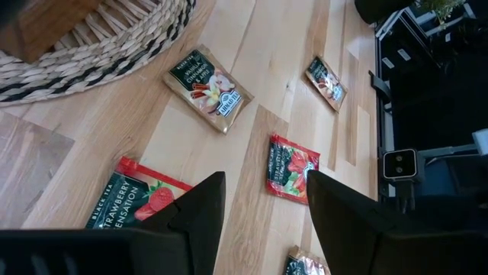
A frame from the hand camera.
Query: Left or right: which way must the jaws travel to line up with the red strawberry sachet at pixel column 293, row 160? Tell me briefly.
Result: Easy: right.
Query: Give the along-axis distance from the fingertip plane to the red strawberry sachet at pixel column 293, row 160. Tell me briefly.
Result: 15.7 cm forward.
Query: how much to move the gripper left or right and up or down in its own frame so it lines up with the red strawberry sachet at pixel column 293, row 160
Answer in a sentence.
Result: Move the gripper 4.4 cm right and 6.0 cm down.
